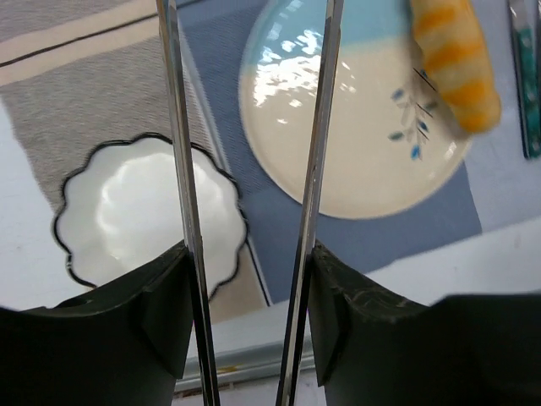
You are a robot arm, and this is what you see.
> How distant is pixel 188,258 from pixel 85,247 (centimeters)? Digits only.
18.4
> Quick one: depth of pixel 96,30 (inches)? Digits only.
10.0
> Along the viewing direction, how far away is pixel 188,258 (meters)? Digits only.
0.121
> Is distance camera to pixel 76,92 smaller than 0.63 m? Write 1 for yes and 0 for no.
1
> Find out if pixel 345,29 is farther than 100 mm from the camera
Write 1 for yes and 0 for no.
1
